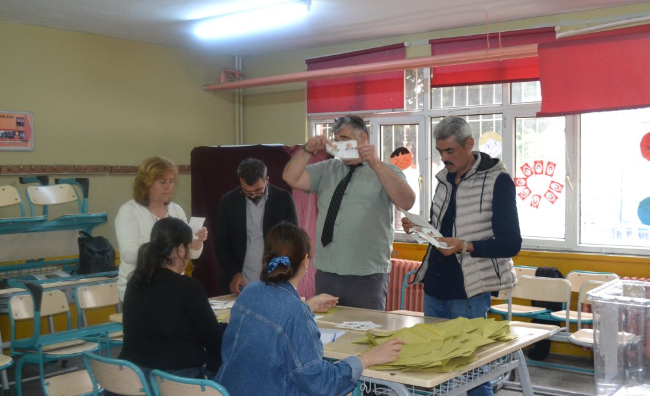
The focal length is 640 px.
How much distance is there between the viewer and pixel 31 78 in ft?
19.0

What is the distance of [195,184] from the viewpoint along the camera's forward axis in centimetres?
662

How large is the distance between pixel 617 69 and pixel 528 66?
2.85 ft

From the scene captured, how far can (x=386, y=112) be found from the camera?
21.0 feet

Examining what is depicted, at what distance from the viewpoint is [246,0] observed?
4.94 meters

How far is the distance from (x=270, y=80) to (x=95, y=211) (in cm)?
218

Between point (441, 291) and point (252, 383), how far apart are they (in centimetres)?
111

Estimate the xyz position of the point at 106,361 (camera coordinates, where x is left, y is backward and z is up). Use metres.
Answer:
(0.80, -2.36, -0.60)

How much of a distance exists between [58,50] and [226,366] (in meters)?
4.78

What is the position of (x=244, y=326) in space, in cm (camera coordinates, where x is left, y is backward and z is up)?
(26, -210, -42)

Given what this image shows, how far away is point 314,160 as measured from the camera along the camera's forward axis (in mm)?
5605

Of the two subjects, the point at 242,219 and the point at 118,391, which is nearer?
the point at 118,391

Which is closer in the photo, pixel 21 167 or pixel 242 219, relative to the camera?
pixel 242 219

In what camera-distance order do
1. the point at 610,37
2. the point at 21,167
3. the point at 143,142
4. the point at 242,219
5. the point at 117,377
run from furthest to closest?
1. the point at 143,142
2. the point at 21,167
3. the point at 610,37
4. the point at 242,219
5. the point at 117,377

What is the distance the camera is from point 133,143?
6605 millimetres

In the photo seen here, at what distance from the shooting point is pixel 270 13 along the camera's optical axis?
5.20 metres

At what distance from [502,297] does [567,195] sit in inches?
45.6

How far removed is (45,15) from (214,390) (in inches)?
177

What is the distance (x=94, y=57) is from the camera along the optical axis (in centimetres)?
622

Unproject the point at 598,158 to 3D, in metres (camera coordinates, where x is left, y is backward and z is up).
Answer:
(-2.29, -5.40, 0.33)

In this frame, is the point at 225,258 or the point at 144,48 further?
the point at 144,48

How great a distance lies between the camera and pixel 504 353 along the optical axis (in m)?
2.39

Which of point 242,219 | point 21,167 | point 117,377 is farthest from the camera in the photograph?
point 21,167
